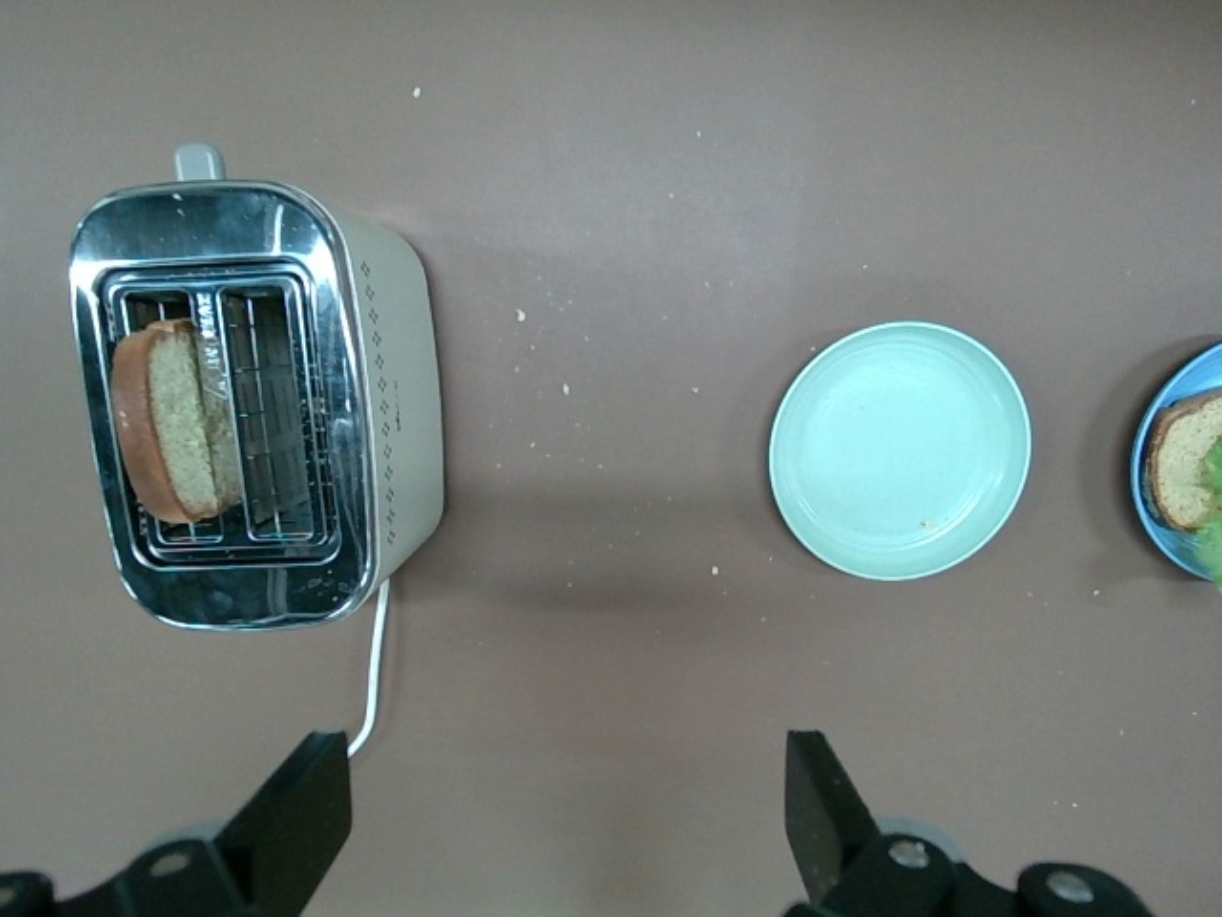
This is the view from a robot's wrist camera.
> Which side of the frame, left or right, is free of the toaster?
right
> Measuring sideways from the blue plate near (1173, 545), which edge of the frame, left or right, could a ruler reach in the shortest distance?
right
